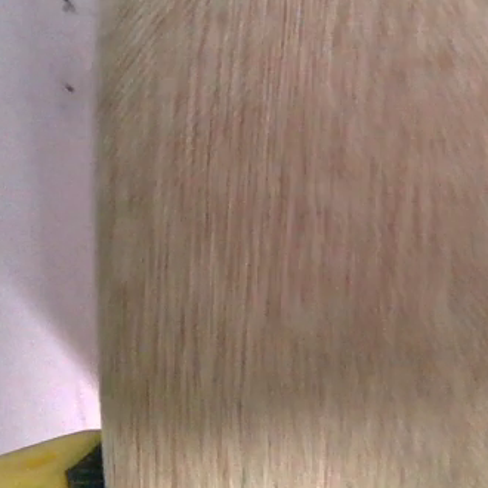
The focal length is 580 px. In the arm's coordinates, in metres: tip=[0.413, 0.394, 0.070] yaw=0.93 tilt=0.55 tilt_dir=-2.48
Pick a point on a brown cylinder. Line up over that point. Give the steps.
Brown cylinder: pixel (357, 249)
Going straight down, the gripper lands at: (332, 459)
Gap right in the picture ≈ 0.009 m
Gap up in the picture ≈ 0.040 m
Picture right, in the arm's axes = (cos(yaw), sin(yaw)) = (cos(0.93), sin(0.93)) = (0.598, 0.802)
Picture up, in the arm's axes = (-sin(yaw), cos(yaw)) = (-0.802, 0.598)
Move = gap right × picture right + gap up × picture up = 0.009 × (0.598, 0.802) + 0.040 × (-0.802, 0.598) = (-0.027, 0.031) m
Goal = tip + move = (0.413, 0.394) + (-0.027, 0.031) = (0.386, 0.425) m
Distance to move = √((-0.027)² + 0.031²) = 0.041 m
Lined up to begin with (within 0.02 m)? 0.041 ≥ 0.02, so no
